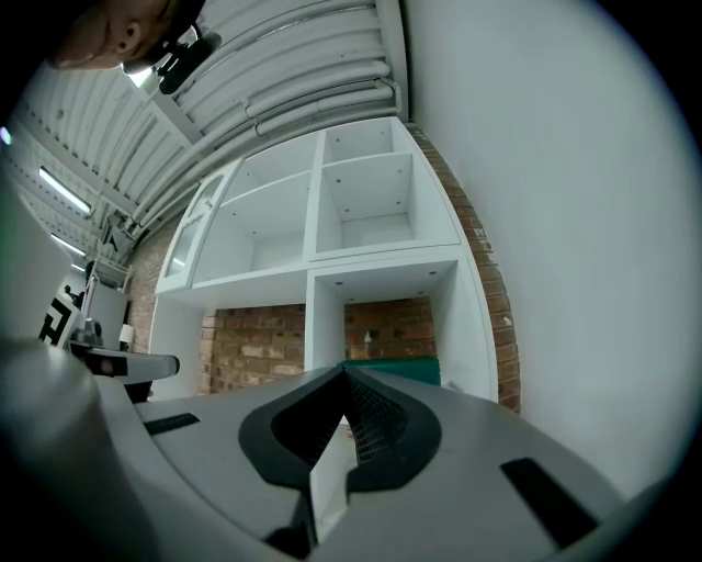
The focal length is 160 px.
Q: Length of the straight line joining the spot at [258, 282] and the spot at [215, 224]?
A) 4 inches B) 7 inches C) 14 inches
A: C
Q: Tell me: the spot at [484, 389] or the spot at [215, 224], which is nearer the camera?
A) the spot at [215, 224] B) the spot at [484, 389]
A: B
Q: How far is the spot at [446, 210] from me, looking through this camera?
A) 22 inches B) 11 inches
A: B
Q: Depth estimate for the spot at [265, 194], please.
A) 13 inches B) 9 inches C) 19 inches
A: C
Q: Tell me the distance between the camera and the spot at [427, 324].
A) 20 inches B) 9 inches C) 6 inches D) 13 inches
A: A
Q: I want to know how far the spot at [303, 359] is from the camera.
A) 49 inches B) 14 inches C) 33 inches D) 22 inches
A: D
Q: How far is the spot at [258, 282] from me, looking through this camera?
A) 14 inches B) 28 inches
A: A
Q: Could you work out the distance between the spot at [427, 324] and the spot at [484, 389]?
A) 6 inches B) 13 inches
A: B
